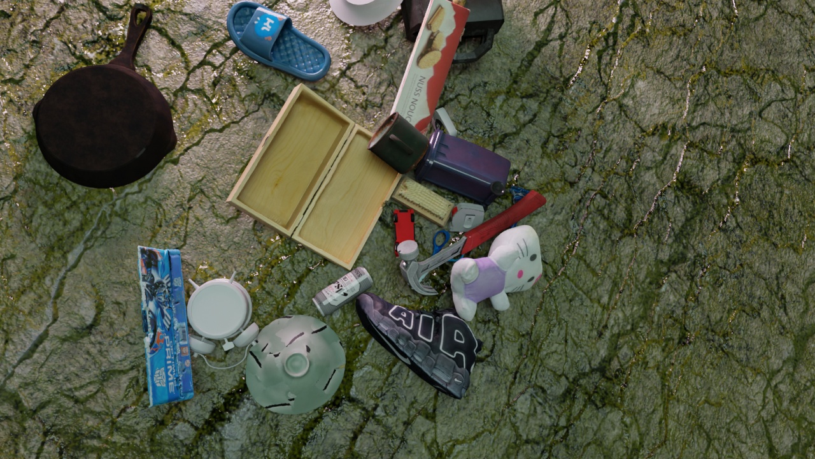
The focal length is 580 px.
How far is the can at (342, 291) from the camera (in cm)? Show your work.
Edge pixels: (316, 308), (369, 273)
Physical size across the line of sight ≈ 11.2 cm
Size in the image = sqrt((369 - 316)^2 + (308 - 273)^2) = 64 px
Depth = focal length * physical size / size in the image = 580 * 11.2 / 64 = 101.5 cm
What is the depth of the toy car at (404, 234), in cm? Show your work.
Edge pixels: (396, 209), (398, 256)
Physical size across the line of sight ≈ 8.8 cm
Size in the image = sqrt((398 - 396)^2 + (256 - 209)^2) = 47 px
Depth = focal length * physical size / size in the image = 580 * 8.8 / 47 = 108.6 cm
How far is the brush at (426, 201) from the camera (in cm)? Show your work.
Edge pixels: (397, 185), (450, 216)
Physical size across the line of sight ≈ 11.5 cm
Size in the image = sqrt((450 - 397)^2 + (216 - 185)^2) = 61 px
Depth = focal length * physical size / size in the image = 580 * 11.5 / 61 = 109.3 cm
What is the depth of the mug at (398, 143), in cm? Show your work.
Edge pixels: (378, 127), (420, 159)
Physical size across the line of sight ≈ 9.4 cm
Size in the image = sqrt((420 - 378)^2 + (159 - 127)^2) = 53 px
Depth = focal length * physical size / size in the image = 580 * 9.4 / 53 = 102.9 cm
